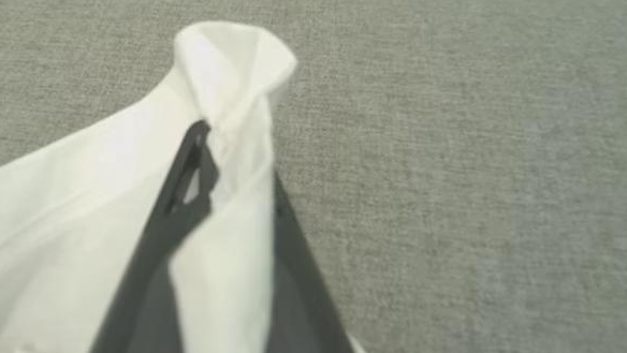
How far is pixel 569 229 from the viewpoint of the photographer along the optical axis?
128 millimetres

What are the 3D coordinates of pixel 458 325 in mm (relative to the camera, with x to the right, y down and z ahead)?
(27, 28, 115)

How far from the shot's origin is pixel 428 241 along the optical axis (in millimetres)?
123

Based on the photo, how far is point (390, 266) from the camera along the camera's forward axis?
0.390 ft

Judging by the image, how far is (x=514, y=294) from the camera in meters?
0.119

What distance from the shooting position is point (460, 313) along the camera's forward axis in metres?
0.116

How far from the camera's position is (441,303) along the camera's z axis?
117 millimetres

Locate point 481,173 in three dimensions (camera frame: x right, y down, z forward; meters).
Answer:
(0.038, -0.001, 0.135)

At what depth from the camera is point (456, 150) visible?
14.0 cm

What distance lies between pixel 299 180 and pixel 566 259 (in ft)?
0.186

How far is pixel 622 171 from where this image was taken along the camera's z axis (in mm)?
141

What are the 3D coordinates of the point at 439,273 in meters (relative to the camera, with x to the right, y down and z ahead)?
(0.025, 0.019, 0.120)

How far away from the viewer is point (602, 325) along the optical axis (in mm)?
118
